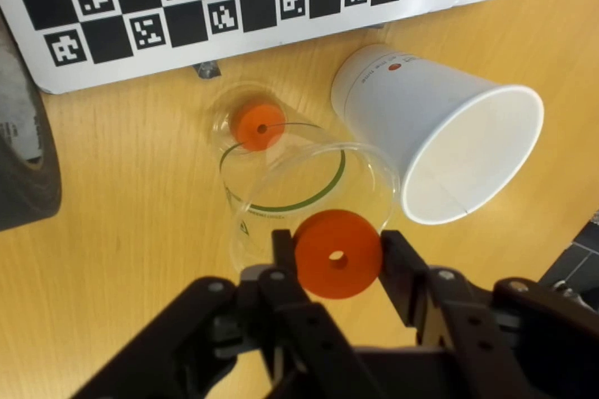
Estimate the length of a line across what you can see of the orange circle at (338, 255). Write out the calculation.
Physical size ~ 3.6 cm
Edge pixels: (332, 210), (344, 297)
Size in pixels = sqrt((344 - 332)**2 + (297 - 210)**2) = 88 px
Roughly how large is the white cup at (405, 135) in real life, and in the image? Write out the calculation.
Physical size ~ 11.3 cm
Edge pixels: (340, 116), (519, 168)
Size in pixels = sqrt((519 - 340)**2 + (168 - 116)**2) = 186 px
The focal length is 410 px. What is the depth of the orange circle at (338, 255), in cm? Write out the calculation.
Depth = focal length * physical size / size in pixels = 410 * 3.6 / 88 = 16.8 cm
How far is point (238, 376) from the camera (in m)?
0.484
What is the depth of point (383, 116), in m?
0.235
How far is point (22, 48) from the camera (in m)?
0.190
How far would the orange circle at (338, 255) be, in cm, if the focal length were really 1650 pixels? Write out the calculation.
Depth = focal length * physical size / size in pixels = 1650 * 3.6 / 88 = 67.5 cm
